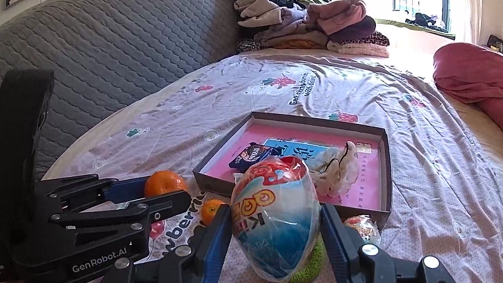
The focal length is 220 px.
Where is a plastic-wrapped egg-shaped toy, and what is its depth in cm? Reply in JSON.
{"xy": [276, 217], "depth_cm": 9.2}
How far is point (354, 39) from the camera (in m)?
1.067
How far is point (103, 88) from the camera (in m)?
0.572
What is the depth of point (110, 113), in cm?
61.1
